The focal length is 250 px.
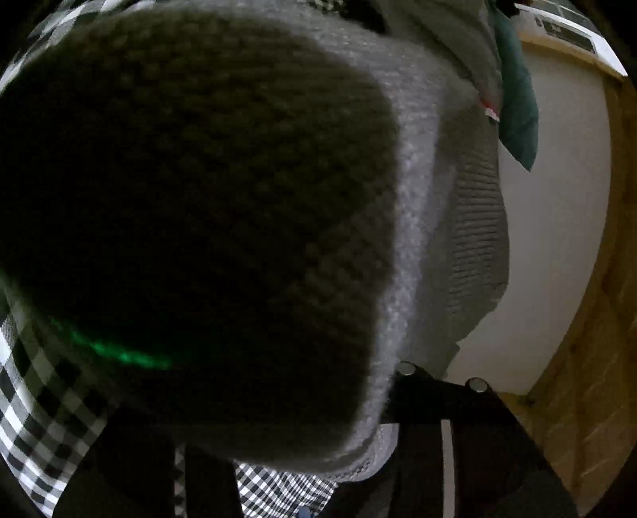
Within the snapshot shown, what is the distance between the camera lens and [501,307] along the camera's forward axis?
927 mm

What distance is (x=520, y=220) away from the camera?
73.3 cm

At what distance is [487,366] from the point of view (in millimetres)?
1091

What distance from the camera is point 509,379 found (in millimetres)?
1029

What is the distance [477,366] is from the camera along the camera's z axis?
3.714ft

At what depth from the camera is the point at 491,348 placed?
1037 mm

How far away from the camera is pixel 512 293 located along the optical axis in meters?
0.869

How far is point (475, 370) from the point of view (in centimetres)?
115.1
